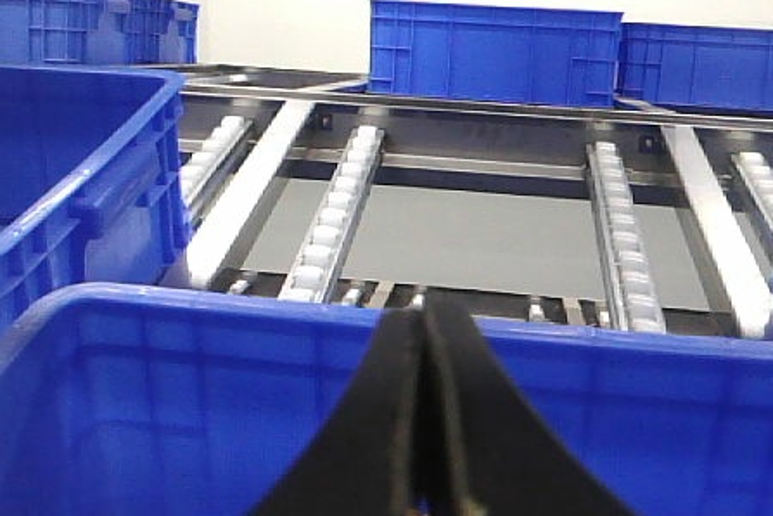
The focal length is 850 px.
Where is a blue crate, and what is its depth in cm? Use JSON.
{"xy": [438, 51], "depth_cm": 149.3}
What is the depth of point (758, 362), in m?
0.416
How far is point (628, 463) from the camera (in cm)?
44.6
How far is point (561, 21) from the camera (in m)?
1.480
